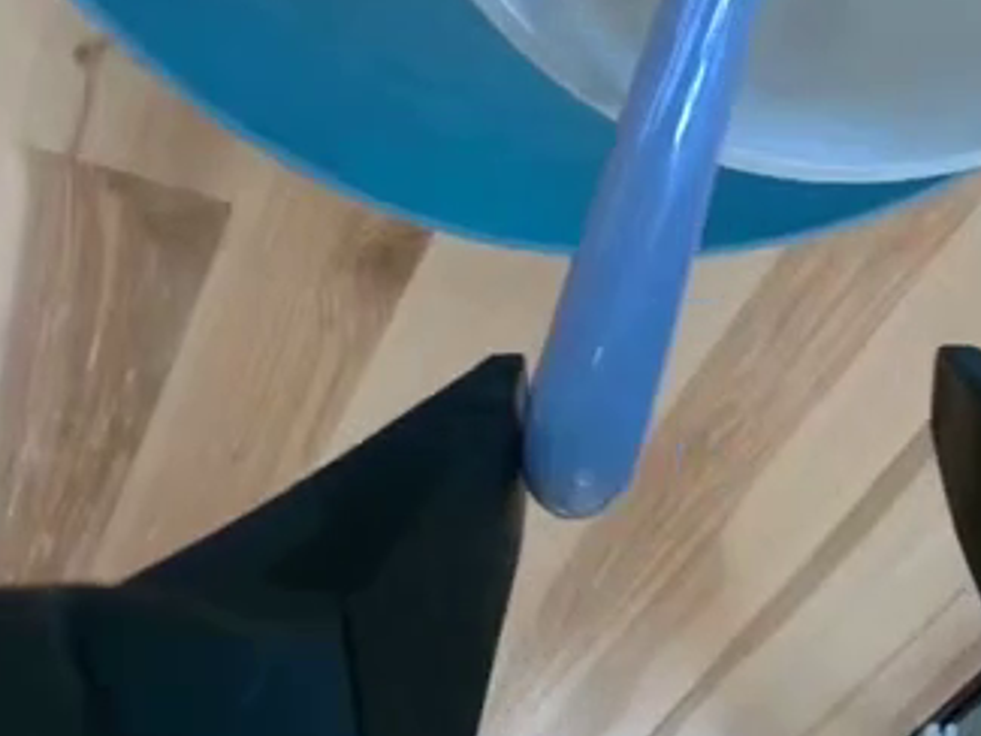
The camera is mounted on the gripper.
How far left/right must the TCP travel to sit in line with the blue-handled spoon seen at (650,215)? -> I'd say 9 millimeters left.
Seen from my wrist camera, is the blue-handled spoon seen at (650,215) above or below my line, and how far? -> Moving 24 millimeters up aligns it.
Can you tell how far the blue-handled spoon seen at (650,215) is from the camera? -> Approximately 93 millimeters.
